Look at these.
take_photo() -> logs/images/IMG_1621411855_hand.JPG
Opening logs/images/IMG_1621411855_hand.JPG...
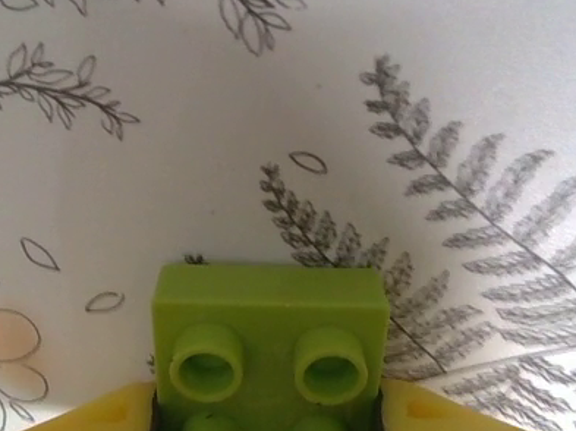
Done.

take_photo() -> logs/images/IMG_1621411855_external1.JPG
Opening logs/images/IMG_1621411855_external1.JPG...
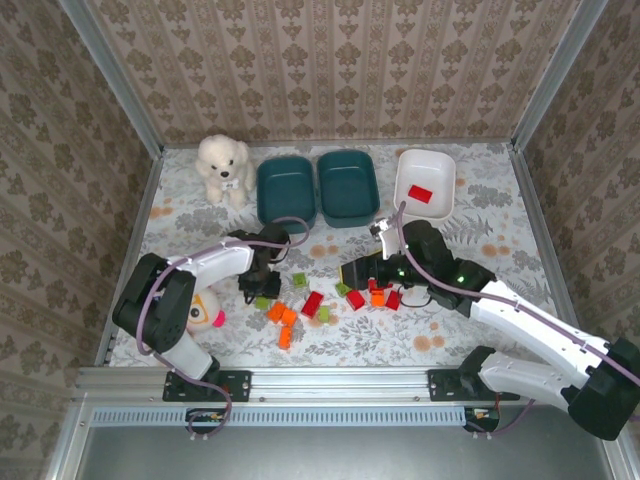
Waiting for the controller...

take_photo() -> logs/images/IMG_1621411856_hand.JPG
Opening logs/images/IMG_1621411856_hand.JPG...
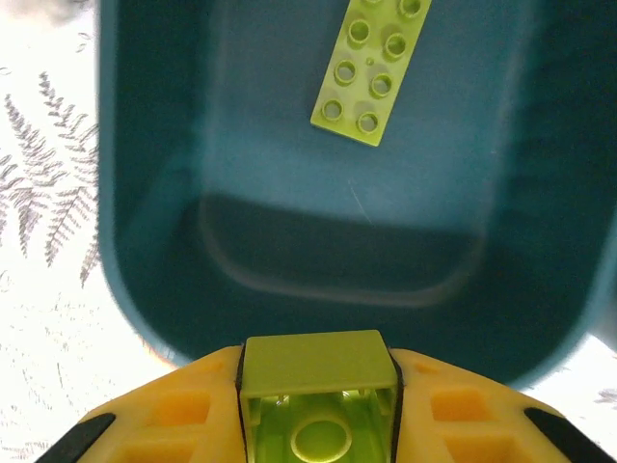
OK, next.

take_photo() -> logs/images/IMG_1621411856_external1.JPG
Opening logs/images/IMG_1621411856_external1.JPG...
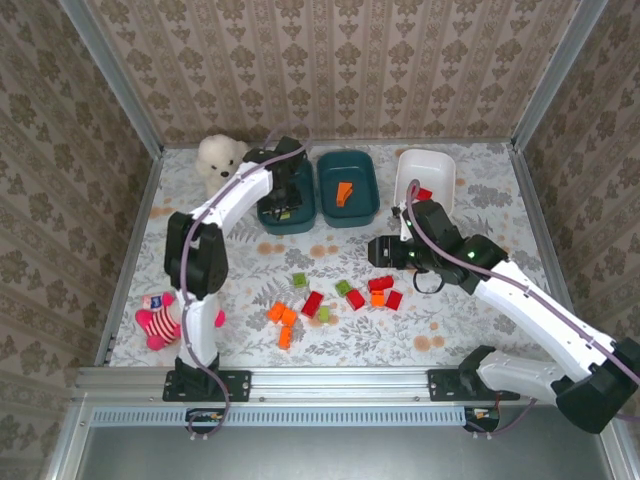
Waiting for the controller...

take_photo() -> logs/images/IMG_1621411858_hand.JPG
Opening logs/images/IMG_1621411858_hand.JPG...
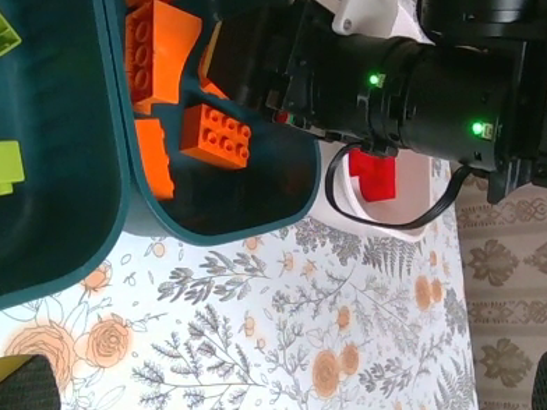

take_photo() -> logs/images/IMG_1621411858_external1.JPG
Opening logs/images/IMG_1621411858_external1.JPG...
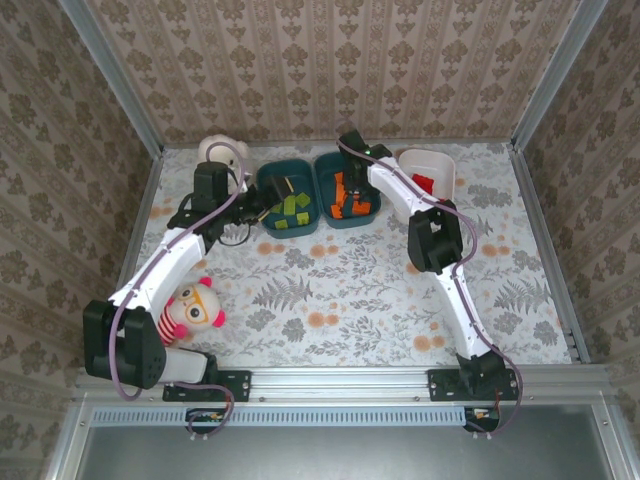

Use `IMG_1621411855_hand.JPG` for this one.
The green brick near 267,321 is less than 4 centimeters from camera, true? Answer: nope
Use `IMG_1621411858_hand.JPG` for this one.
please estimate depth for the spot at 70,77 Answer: 26.7 centimeters
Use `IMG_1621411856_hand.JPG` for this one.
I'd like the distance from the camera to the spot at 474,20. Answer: 16.0 centimeters
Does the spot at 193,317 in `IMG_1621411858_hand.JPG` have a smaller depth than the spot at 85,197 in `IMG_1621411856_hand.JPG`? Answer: nope
